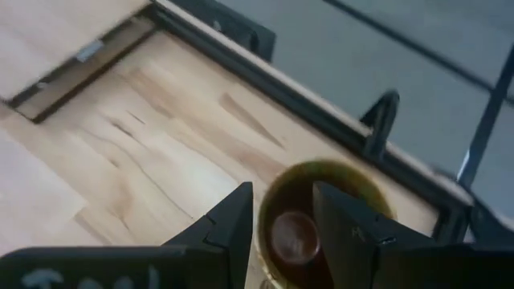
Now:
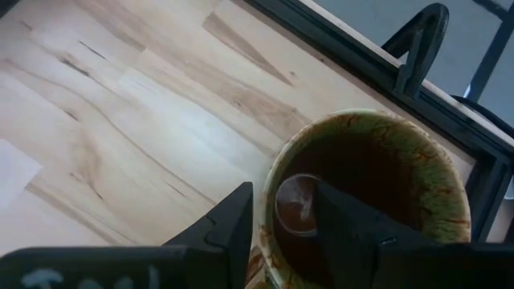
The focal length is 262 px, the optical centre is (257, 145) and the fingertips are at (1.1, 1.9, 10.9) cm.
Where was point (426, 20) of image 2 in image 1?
[385, 104]
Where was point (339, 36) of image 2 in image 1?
[319, 113]
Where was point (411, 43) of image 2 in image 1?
[375, 120]
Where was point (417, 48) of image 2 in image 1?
[379, 123]
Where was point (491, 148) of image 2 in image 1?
[448, 201]
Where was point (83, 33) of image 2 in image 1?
[131, 105]
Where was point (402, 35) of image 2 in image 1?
[370, 113]
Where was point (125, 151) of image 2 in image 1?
[151, 193]
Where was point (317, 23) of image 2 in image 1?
[302, 103]
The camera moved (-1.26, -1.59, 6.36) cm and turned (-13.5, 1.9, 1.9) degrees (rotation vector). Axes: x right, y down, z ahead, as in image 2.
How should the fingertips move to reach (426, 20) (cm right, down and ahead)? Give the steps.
Same point in image 1: (385, 104)
Lens distortion: small
With the camera's turn undone = (385, 104) rotated by (13.5, -1.9, -1.9) degrees = (380, 34)
Parallax in x = 380 - 426 = -46 px
Pixels from centre = 380 - 257 = 123 px
Depth = (focal length × move right - pixels from centre × move ahead) / parallax = (262 × (-1.26) - 123 × 6.36) / (-46) = (-330.12 - 782.28) / (-46) = -1112.4 / (-46) = 24.2 cm
Right of the camera ≈ 15.9 cm
Down from the camera ≈ -11.7 cm
From the fingertips = (right, down, depth) - fingertips = (15.9, -11.7, 24.2) - (1.1, 1.9, 10.9) = (14.8, -13.6, 13.3) cm
Between the fingers? no
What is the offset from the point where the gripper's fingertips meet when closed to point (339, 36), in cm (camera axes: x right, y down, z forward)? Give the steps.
Same point in image 1: (319, 113)
Lens distortion: small
With the camera's turn undone = (319, 113) rotated by (13.5, -1.9, -1.9) degrees = (311, 46)
Parallax in x = 311 - 339 = -28 px
Pixels from centre = 311 - 257 = 54 px
Depth = (focal length × move right - pixels from centre × move ahead) / parallax = (262 × (-1.26) - 54 × 6.36) / (-28) = (-330.12 - 343.44) / (-28) = -673.56 / (-28) = 24.1 cm
Right of the camera = (x - centre x) × depth / focal length = (339 - 257) × 24.1 / 262 = 7.5 cm
Down from the camera = (y - centre y) × depth / focal length = (36 - 145) × 24.1 / 262 = -10.0 cm
From the fingertips = (right, down, depth) - fingertips = (7.5, -10.0, 24.1) - (1.1, 1.9, 10.9) = (6.4, -11.9, 13.2) cm
Between the fingers? no
